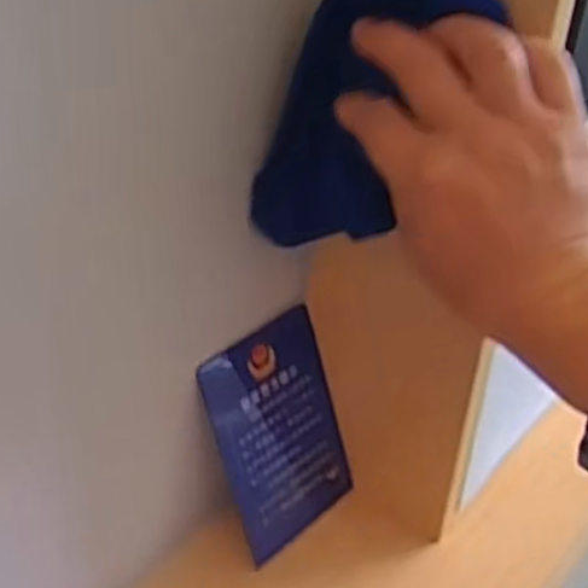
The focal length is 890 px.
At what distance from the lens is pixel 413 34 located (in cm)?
41.1

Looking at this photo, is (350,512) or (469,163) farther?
(350,512)

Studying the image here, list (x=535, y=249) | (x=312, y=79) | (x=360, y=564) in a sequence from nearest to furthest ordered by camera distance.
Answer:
(x=535, y=249), (x=312, y=79), (x=360, y=564)

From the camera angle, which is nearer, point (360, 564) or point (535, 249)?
point (535, 249)

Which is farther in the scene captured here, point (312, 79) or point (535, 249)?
point (312, 79)

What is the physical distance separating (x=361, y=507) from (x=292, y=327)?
0.473 feet

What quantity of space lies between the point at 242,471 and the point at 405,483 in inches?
5.24

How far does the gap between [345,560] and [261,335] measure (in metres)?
0.166

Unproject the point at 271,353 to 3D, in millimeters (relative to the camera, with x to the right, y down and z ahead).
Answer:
(-15, 39, 586)

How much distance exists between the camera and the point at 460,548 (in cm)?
62.3

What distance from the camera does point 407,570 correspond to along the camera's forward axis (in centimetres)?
60.9

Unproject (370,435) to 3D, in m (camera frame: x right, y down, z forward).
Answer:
(0.056, 0.104, 0.659)

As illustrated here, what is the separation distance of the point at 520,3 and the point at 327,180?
0.437ft

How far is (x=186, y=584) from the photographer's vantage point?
575 mm

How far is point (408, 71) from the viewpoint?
41.0 cm

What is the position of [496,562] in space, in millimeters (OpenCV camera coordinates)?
(143, 188, 629)

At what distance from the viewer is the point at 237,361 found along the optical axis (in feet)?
1.859

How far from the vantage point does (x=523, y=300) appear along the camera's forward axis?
1.317 feet

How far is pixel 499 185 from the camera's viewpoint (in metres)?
0.395

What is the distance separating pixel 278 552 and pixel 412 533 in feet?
0.314

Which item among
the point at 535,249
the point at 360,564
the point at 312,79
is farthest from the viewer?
the point at 360,564

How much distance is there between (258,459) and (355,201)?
201 millimetres

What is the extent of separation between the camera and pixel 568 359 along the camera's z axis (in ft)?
1.297
